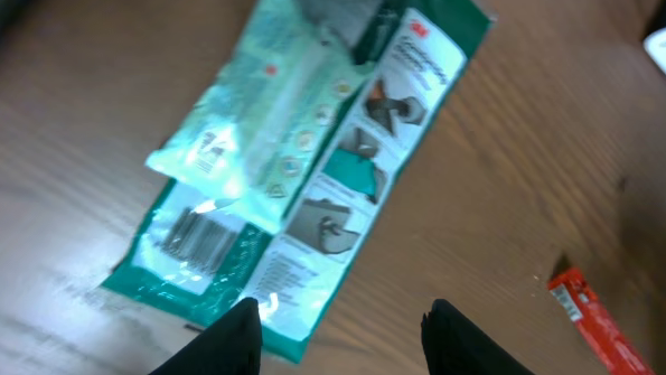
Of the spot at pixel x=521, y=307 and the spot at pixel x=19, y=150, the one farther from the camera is the spot at pixel x=521, y=307.
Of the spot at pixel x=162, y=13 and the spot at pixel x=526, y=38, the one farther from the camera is the spot at pixel x=526, y=38.
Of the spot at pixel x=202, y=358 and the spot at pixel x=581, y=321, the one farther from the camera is the spot at pixel x=581, y=321.
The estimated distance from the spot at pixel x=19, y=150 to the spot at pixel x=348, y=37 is twenty centimetres.
